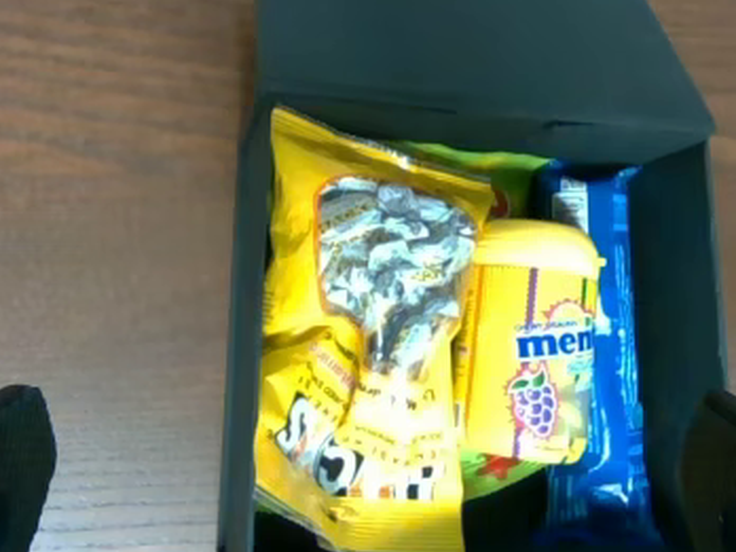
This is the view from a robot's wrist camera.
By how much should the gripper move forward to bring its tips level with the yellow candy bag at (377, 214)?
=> 0.156 m.
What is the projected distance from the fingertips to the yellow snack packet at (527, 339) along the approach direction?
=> That'd be 0.142 m.
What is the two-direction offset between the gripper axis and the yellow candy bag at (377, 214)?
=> Aligning the claw with the yellow candy bag at (377, 214) in the gripper frame takes 0.007 m right and 0.052 m down.
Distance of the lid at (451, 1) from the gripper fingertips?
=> Roughly 0.244 m.
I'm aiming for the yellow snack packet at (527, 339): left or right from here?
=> Hmm, right.
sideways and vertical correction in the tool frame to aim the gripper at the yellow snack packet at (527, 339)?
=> The gripper should go 0.065 m right and 0.099 m down.
